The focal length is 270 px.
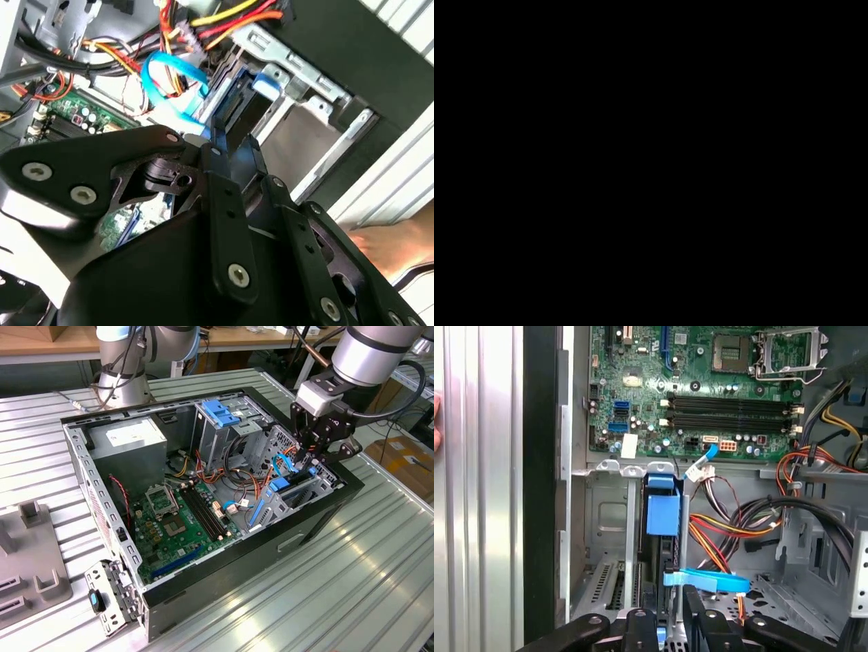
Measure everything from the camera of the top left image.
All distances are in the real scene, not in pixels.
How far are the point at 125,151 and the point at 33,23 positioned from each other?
0.906 feet

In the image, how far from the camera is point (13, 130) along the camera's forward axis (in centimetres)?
32.5

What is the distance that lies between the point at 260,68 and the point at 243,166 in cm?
6.0

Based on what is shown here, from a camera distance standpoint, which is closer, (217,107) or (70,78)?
(217,107)

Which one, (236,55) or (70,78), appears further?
(70,78)

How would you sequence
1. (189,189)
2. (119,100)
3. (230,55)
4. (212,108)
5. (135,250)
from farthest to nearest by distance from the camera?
(119,100), (230,55), (212,108), (189,189), (135,250)

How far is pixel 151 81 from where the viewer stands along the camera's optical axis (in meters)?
0.159

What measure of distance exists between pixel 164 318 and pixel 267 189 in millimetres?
73

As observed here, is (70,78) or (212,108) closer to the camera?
(212,108)

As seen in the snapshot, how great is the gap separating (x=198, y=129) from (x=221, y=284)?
0.416ft

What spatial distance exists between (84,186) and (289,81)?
136 millimetres

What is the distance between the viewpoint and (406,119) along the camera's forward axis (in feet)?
0.522

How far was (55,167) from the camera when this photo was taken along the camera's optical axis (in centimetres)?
7.0

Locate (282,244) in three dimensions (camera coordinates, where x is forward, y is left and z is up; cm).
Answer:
(9.1, -2.2, -2.7)

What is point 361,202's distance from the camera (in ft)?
1.307

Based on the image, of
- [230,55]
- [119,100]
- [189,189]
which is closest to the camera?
[189,189]

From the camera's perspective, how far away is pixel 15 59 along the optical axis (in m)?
0.220

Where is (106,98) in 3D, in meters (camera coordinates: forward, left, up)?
(0.311, 0.127, 0.074)

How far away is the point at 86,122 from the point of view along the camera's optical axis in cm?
30.8

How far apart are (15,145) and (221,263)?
358mm

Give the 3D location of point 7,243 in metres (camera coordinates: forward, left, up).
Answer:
(0.067, 0.053, -0.020)

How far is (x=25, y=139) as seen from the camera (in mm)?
326

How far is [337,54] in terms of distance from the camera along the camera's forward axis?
0.142 m
